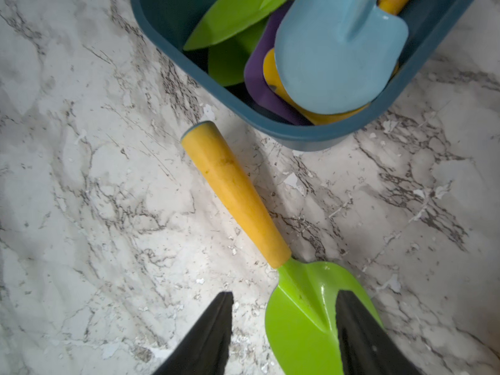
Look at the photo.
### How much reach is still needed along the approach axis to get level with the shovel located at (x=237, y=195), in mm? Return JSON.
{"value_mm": 55}

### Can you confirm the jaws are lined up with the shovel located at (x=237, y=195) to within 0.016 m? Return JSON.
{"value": false}

